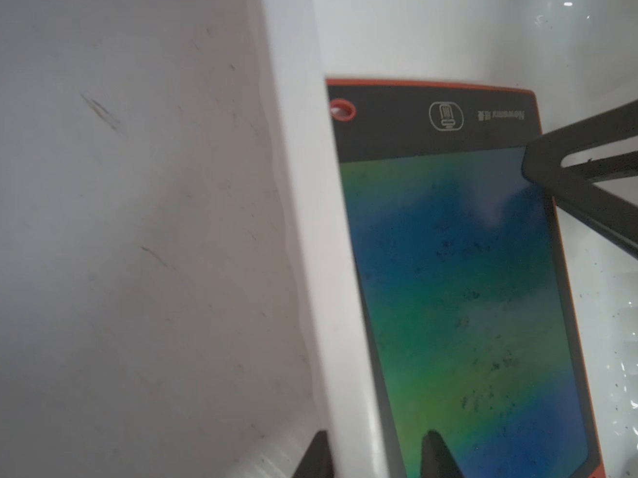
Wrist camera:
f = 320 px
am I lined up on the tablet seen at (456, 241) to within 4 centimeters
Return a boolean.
false
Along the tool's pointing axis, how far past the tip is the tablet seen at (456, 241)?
2.3 inches
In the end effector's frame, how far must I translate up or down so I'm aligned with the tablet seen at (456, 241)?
1.5 inches up
